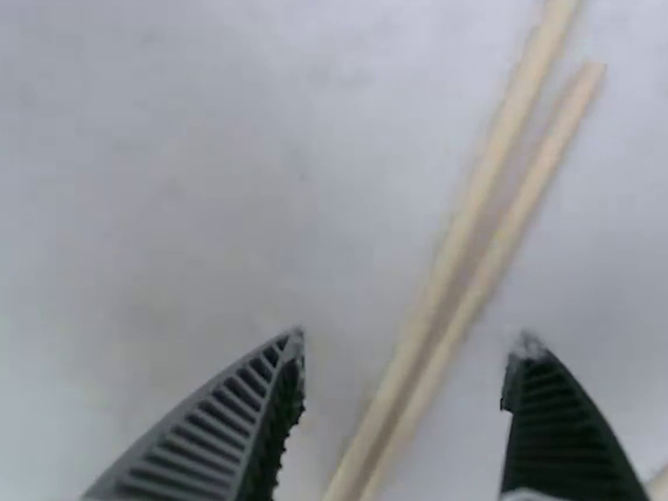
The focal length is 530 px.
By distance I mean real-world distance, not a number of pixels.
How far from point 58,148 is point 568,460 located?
0.116 m

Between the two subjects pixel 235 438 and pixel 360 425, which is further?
pixel 360 425

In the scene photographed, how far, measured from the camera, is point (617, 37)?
0.109m

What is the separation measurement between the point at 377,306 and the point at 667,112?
0.078m

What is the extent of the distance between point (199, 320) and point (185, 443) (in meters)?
0.045

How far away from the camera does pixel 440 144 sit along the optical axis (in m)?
0.118

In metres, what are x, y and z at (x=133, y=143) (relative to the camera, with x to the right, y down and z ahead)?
(-0.044, -0.024, 0.116)

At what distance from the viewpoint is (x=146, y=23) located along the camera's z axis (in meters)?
0.105

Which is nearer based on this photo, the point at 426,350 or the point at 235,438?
the point at 235,438

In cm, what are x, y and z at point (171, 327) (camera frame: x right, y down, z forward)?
(-4.2, 2.0, 13.7)

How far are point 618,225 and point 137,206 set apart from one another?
0.113 metres

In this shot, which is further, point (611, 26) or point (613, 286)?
point (613, 286)

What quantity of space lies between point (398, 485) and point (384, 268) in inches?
2.94

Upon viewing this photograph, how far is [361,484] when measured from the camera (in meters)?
0.163

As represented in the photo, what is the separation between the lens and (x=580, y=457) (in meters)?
0.083

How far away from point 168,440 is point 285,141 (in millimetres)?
65

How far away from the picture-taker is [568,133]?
0.117 metres

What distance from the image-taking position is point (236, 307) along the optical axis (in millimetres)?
135

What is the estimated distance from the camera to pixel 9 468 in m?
0.157

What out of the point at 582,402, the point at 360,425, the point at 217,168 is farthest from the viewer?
the point at 360,425

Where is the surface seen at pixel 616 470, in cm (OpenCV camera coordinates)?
(4.2, 3.2, 8.0)

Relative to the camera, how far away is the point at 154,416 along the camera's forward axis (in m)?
0.149

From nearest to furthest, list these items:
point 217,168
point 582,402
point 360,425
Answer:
1. point 582,402
2. point 217,168
3. point 360,425
